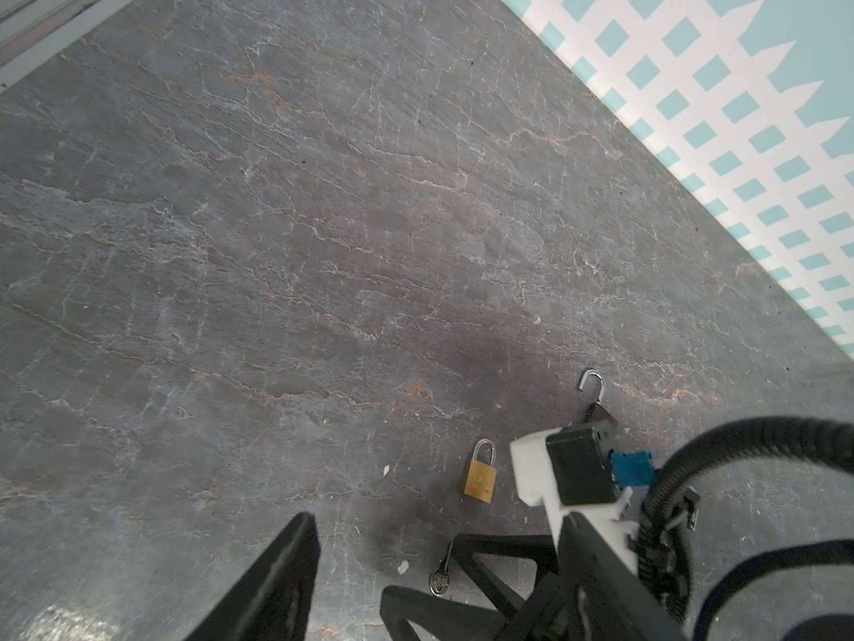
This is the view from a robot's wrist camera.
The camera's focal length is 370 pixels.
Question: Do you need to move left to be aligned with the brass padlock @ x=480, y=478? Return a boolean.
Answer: False

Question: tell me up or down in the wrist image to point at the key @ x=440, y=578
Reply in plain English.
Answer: In the wrist camera frame, the gripper points at the key @ x=440, y=578 by going down.

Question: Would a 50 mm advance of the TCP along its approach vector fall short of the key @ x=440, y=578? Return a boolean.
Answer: True

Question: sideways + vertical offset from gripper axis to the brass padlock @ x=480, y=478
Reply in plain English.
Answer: The alignment correction needed for the brass padlock @ x=480, y=478 in the gripper's own frame is 36 mm right and 138 mm down.

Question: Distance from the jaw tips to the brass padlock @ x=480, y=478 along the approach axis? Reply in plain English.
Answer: For the fingertips to be even with the brass padlock @ x=480, y=478, the arm must advance 142 mm.

